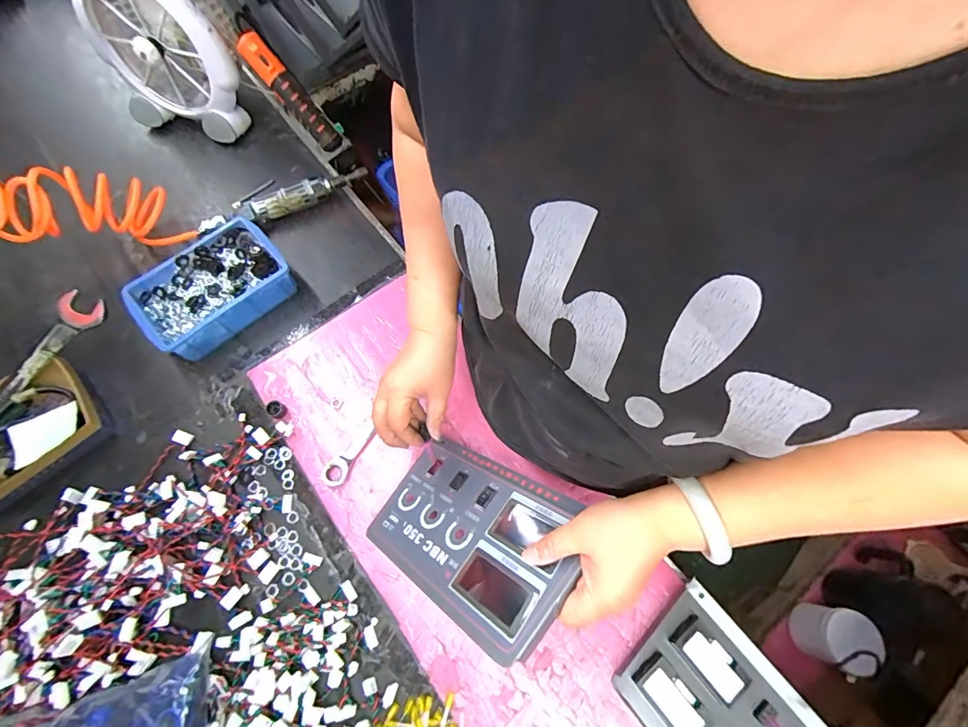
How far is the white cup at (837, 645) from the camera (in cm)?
77.8
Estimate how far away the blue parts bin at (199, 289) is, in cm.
62.1
